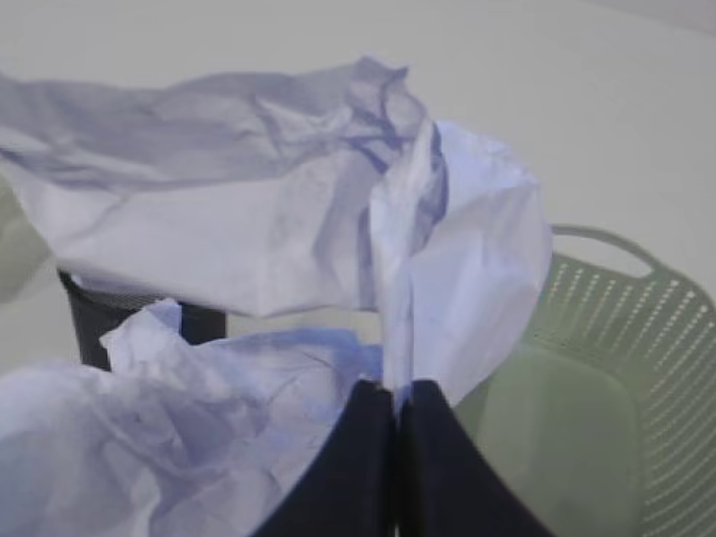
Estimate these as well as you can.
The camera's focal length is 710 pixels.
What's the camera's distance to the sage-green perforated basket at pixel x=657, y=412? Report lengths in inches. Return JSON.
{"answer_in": 17.1}
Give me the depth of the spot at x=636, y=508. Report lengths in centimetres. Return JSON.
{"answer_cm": 40.7}
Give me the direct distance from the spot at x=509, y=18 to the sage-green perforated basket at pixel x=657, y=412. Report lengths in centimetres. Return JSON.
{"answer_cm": 57.7}
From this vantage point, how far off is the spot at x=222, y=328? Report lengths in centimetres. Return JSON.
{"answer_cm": 40.4}
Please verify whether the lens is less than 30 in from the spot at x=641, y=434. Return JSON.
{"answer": true}
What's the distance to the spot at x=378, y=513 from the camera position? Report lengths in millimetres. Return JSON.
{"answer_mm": 83}
